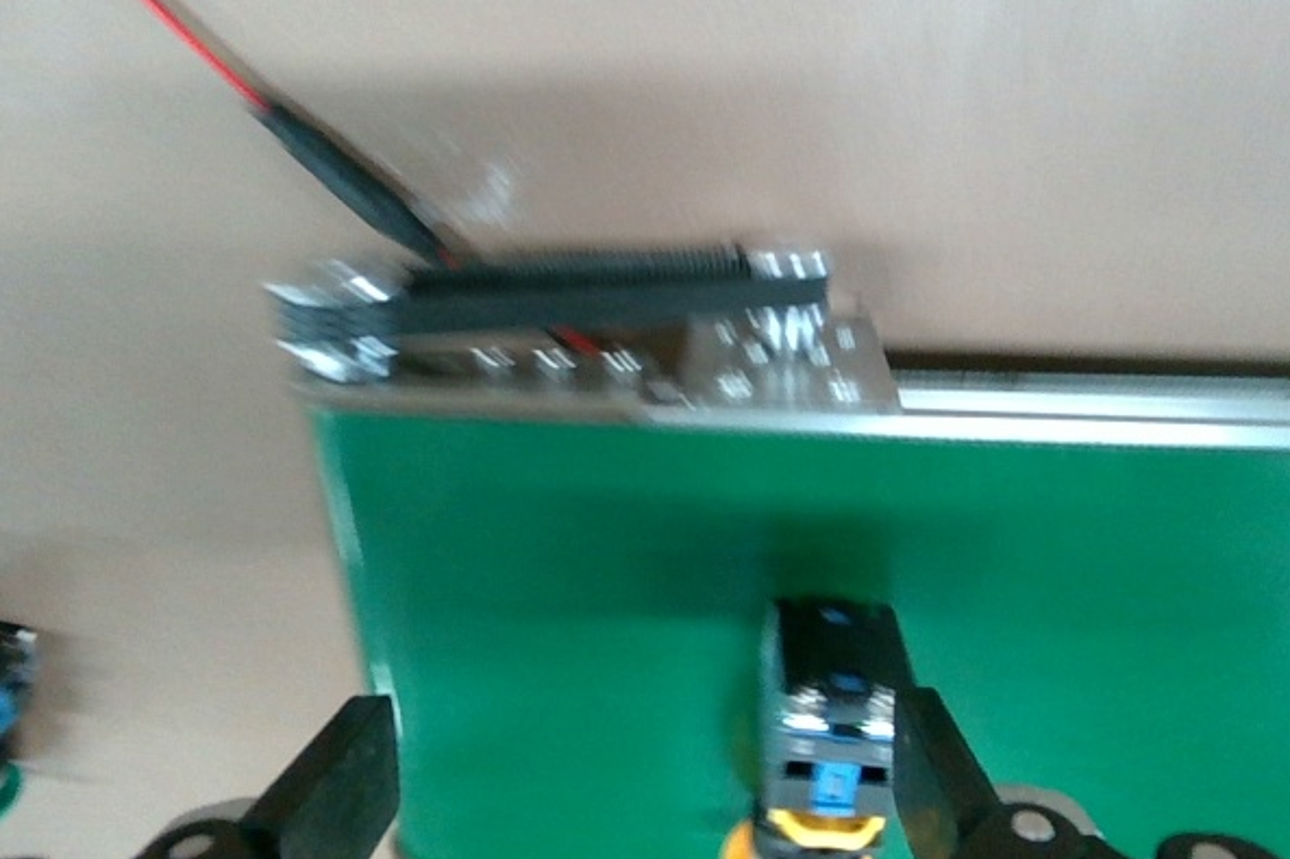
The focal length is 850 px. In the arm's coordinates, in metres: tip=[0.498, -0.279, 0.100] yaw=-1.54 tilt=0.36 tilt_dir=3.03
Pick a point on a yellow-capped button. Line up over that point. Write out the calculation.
Yellow-capped button: pixel (827, 742)
Spot straight below the gripper: (667, 582)
Offset right in the image ≈ 0.035 m
Offset up in the image ≈ -0.010 m
Image right, in the arm's axes = (cos(yaw), sin(yaw)) = (cos(-1.54), sin(-1.54)) = (0.031, -1.000)
Image up, in the arm's axes = (-sin(yaw), cos(yaw)) = (1.000, 0.031)
Move = offset right × image right + offset up × image up = 0.035 × (0.031, -1.000) + (-0.010) × (1.000, 0.031) = (-0.009, -0.035) m
Goal = tip + move = (0.498, -0.279) + (-0.009, -0.035) = (0.489, -0.314) m
Distance to move = √((-0.009)² + (-0.035)²) = 0.036 m
Lined up before moving (within 0.02 m)? 0.036 ≥ 0.02, so no
